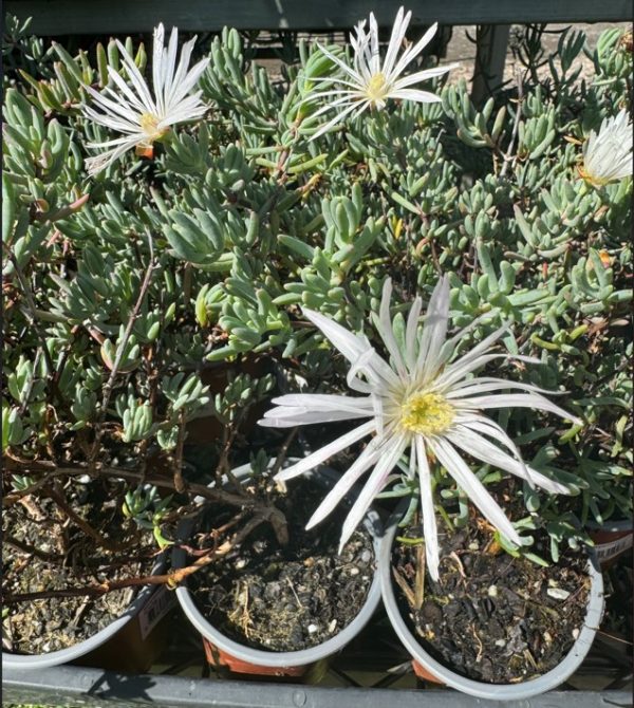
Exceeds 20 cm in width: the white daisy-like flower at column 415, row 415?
No.

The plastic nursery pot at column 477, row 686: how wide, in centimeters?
About 9.9 cm.

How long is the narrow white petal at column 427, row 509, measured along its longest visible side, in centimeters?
About 5.6 cm.

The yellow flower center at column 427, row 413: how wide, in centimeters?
About 2.1 cm.

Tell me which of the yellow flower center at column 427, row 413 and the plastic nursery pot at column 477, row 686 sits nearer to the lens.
The yellow flower center.

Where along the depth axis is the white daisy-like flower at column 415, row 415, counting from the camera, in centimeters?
About 42.7 cm.

